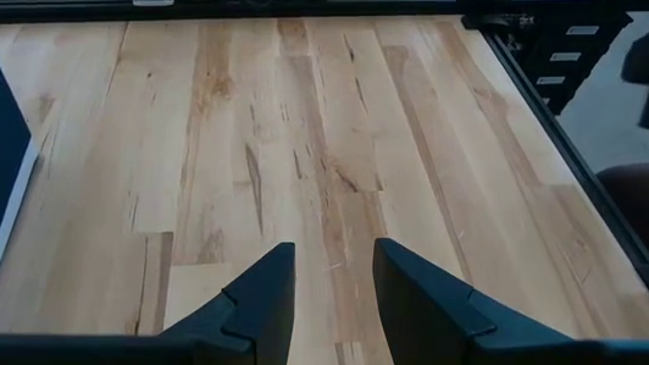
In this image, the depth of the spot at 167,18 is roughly 50.9 cm.
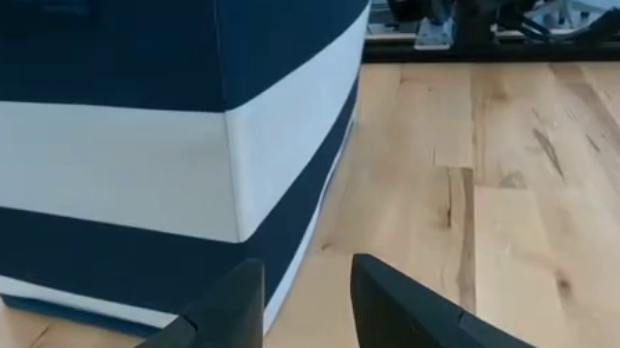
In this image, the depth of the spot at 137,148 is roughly 18.0 cm.
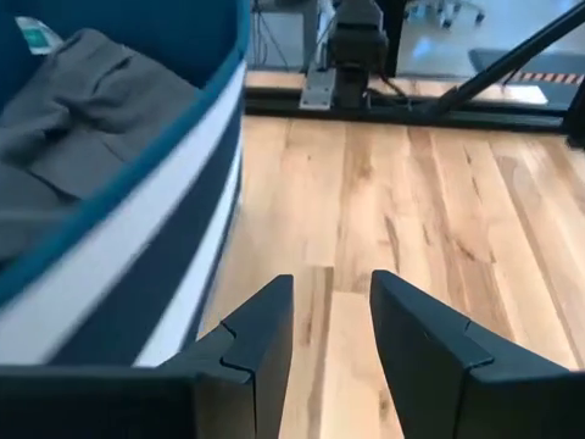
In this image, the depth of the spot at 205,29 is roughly 36.0 cm.
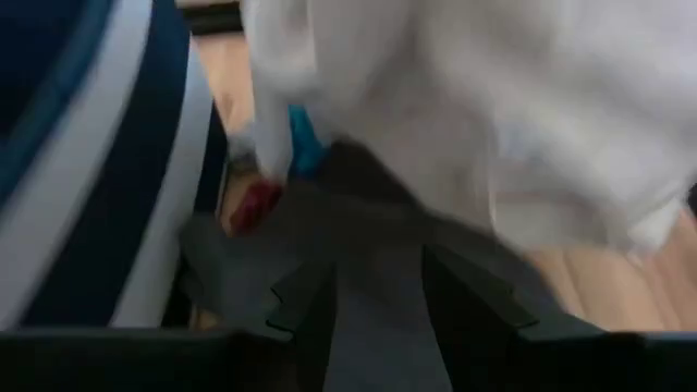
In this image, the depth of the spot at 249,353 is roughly 3.8 cm.
